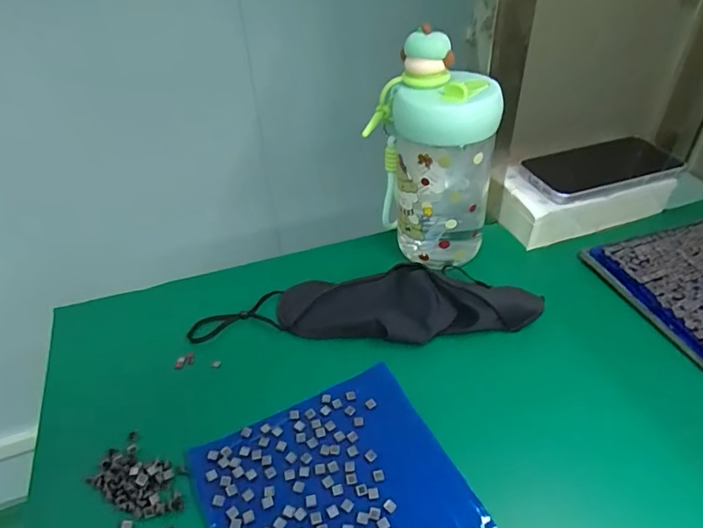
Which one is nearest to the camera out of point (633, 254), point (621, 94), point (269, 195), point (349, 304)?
point (349, 304)

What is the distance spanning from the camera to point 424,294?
400mm

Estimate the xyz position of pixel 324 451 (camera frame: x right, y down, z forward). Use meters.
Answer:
(-0.018, 0.125, 0.322)

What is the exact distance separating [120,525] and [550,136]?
19.67 inches

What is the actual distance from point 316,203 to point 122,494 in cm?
59.2

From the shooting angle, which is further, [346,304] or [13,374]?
[13,374]

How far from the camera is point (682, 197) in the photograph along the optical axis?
0.497 meters

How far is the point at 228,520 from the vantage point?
0.948 ft

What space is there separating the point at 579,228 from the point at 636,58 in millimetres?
180

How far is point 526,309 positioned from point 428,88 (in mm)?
191

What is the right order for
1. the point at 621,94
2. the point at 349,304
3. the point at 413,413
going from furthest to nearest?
the point at 621,94, the point at 349,304, the point at 413,413

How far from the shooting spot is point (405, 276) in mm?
405

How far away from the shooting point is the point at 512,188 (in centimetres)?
48.2

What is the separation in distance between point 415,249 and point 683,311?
0.226 metres

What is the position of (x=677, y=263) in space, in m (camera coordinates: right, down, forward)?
(0.293, 0.000, 0.433)

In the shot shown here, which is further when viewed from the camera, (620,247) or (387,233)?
(387,233)

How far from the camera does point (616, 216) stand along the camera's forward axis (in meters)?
0.493

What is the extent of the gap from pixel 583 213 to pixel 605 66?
14.8 centimetres

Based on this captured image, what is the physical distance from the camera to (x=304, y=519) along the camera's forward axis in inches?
11.32

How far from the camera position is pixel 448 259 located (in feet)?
1.548

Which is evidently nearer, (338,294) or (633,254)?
(338,294)

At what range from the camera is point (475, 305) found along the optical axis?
38.8 centimetres

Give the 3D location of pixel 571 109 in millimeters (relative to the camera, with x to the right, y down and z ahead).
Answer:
(226, -158, 494)
